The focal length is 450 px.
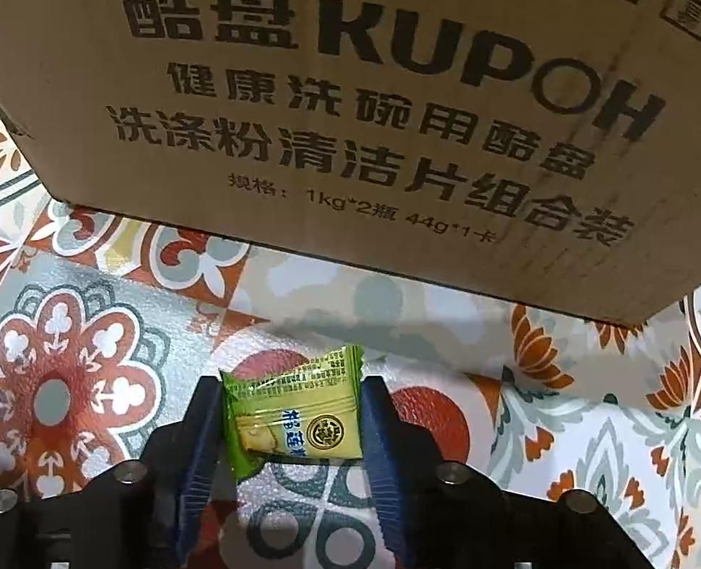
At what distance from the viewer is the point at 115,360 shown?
5.02 inches

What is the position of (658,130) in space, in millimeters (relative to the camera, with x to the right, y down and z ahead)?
(62, -29, 68)

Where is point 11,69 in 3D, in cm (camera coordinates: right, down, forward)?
(-8.6, -5.6, 8.0)

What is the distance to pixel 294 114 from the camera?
8.8 centimetres

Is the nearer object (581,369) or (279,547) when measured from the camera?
(279,547)

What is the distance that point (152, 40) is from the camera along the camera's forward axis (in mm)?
73

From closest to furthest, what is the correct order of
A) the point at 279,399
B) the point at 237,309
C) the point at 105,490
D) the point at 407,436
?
the point at 105,490
the point at 407,436
the point at 279,399
the point at 237,309

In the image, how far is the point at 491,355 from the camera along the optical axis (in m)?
0.141

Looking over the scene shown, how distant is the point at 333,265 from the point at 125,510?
104mm

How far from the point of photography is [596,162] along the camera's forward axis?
81 mm

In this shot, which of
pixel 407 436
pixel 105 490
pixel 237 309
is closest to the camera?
pixel 105 490

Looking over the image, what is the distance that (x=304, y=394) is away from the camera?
0.117m

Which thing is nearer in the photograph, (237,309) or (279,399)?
(279,399)

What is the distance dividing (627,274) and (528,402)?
0.052 meters

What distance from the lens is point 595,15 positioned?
53 mm

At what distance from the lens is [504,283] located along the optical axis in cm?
13.6

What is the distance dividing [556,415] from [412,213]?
0.279 ft

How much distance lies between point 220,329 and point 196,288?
0.017 m

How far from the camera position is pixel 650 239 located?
9.8cm

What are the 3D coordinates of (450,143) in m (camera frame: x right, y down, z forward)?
(0.021, -0.029, 0.087)

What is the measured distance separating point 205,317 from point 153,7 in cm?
9.7

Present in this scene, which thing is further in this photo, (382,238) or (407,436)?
(382,238)

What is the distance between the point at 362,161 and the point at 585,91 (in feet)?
0.169
